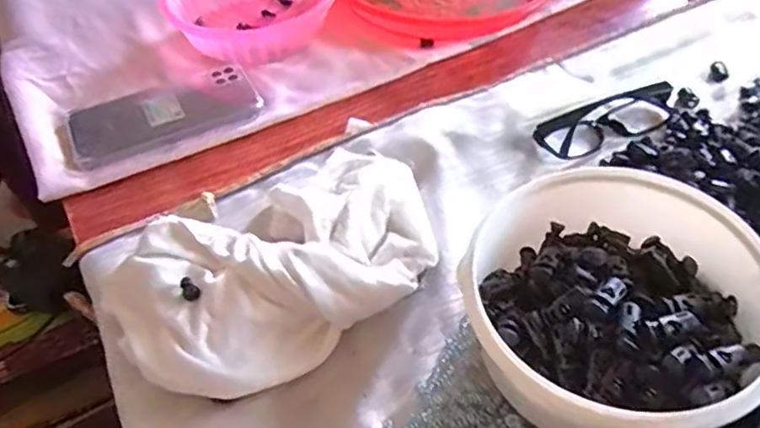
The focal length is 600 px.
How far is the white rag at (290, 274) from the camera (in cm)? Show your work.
Endpoints: (120, 341), (430, 222)
True size ≈ 21.7 cm
Apparent size = √((430 − 120)² + (341 − 222)²) = 332 px
Depth = focal length × true size ÷ apparent size = 600 × 21.7 ÷ 332 = 39.2 cm
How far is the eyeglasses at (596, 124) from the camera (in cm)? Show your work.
Endpoints: (533, 139), (673, 87)
True size ≈ 12.7 cm
Apparent size = √((673 − 533)² + (139 − 87)²) = 149 px
Depth = focal length × true size ÷ apparent size = 600 × 12.7 ÷ 149 = 51.1 cm
